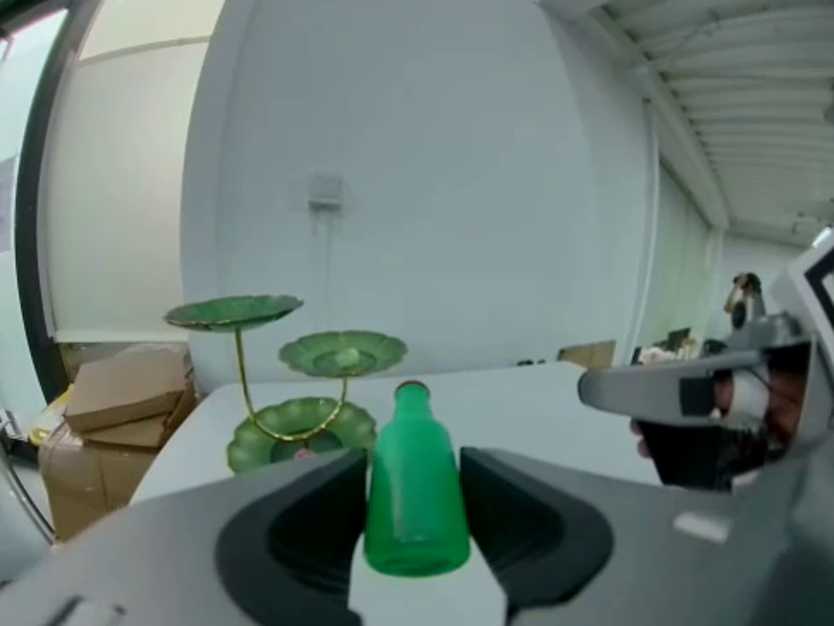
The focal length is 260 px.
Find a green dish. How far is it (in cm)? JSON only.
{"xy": [387, 349], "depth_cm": 44.0}
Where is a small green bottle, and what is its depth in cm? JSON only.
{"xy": [417, 530], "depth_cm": 8.1}
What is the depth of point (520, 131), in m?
0.777
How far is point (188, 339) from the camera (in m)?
0.557
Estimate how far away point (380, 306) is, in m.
0.758
